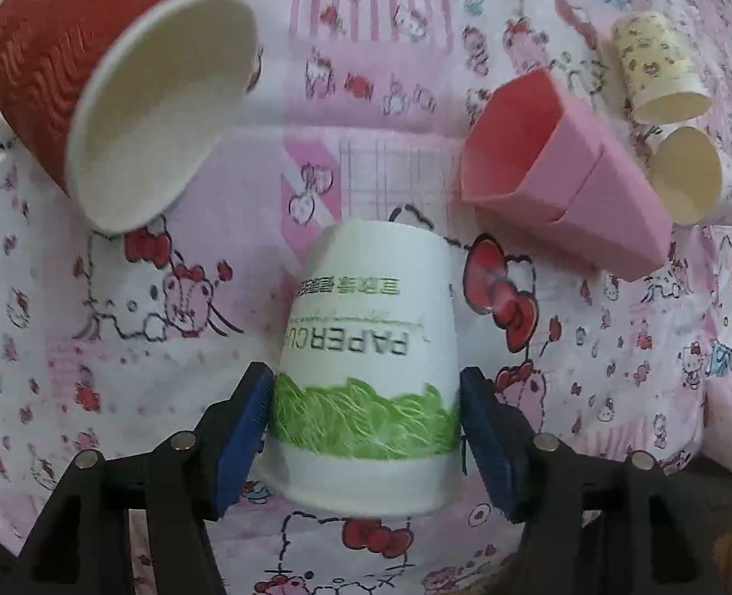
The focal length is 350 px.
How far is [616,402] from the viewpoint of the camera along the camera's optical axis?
0.186 meters

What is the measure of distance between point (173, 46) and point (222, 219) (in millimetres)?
75

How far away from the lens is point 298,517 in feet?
0.487

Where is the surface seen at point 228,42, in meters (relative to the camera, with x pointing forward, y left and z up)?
(0.089, 0.046, 0.085)

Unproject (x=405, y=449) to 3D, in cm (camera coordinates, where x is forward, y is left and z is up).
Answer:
(8.5, -1.0, -4.0)

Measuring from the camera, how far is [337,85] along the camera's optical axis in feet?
0.444

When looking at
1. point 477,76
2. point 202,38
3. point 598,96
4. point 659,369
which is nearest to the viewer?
point 202,38

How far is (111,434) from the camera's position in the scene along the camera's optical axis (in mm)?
120

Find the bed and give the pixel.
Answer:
[46, 316]

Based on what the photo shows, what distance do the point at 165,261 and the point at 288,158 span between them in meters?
0.068

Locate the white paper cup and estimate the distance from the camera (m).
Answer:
[370, 367], 0.092 m

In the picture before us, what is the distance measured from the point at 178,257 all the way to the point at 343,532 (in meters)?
0.157

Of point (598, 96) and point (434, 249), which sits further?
point (598, 96)

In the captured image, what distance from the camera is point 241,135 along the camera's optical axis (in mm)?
132

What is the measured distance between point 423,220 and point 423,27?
0.101m

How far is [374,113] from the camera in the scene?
0.142 meters

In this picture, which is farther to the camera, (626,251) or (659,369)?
(659,369)

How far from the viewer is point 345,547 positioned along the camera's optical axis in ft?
0.521

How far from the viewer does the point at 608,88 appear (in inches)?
6.70
